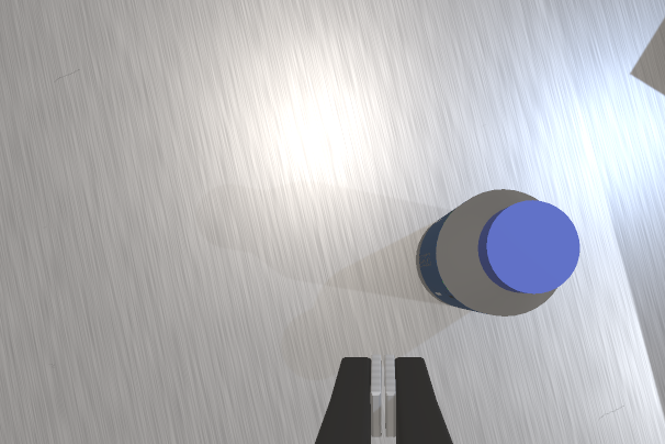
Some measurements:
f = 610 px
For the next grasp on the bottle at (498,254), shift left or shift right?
right
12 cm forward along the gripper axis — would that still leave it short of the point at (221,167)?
yes
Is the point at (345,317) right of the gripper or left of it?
left
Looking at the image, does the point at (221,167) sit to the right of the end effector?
no
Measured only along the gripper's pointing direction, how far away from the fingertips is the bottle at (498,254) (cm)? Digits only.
7.3
